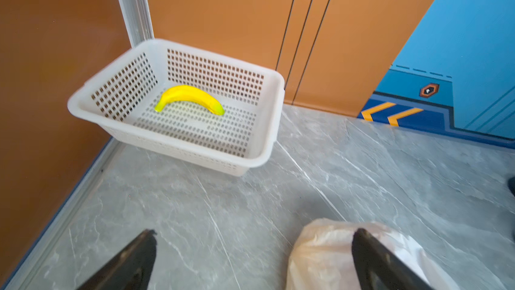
- For the fingertips to meet the plastic bag at pixel column 320, row 260, what sideways, vertical and forward/back shift is required? No need to be exact.
- right: 8 cm, then down: 17 cm, then forward: 9 cm
